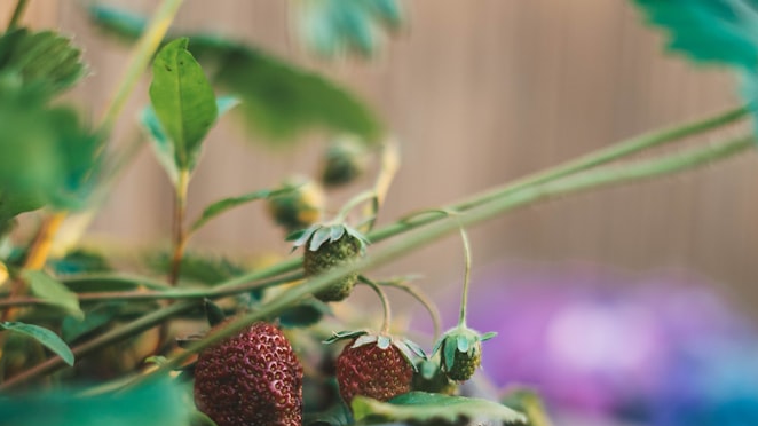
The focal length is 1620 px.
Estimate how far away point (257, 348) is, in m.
0.376
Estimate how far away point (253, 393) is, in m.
0.372
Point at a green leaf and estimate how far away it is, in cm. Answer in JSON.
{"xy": [89, 421], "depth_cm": 28.2}
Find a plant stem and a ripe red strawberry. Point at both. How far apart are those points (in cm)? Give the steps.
Plant stem: pixel (472, 218), depth ≈ 39.0 cm
Ripe red strawberry: pixel (251, 384), depth ≈ 37.1 cm
Difference across the image ≈ 6.5 cm
Depth difference = 39.0 − 37.1 = 1.9 cm
Distance = √(difference across the image² + depth difference²) = √(6.5² + 1.9²) = 6.8 cm
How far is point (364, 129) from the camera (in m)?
0.555
